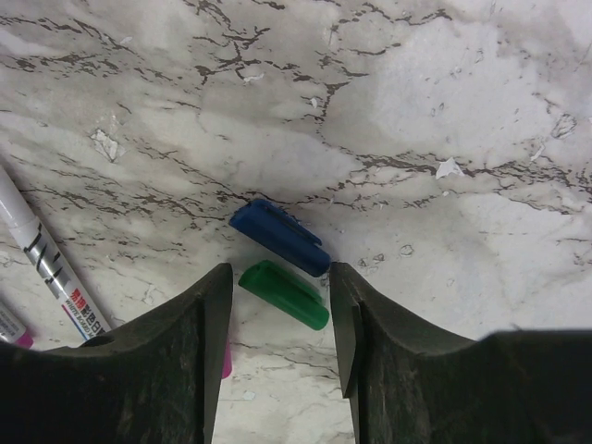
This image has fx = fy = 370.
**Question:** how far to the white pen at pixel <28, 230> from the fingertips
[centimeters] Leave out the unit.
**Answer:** 9.3

